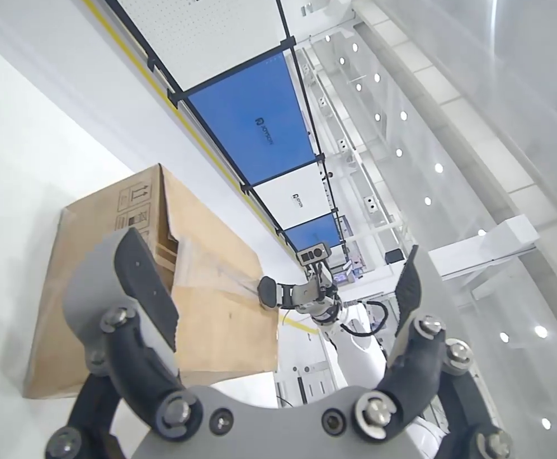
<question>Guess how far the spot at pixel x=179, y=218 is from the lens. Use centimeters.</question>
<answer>32.8 centimeters</answer>
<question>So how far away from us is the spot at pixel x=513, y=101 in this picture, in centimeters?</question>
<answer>403.4 centimeters</answer>
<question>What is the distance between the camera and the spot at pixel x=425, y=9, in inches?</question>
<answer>185.3 inches</answer>
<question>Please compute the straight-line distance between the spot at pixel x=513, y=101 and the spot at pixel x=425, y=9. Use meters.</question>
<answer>2.369 meters</answer>
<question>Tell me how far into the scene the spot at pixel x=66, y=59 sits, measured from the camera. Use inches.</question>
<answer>49.8 inches</answer>
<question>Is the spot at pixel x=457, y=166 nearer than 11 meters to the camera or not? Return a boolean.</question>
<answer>true</answer>
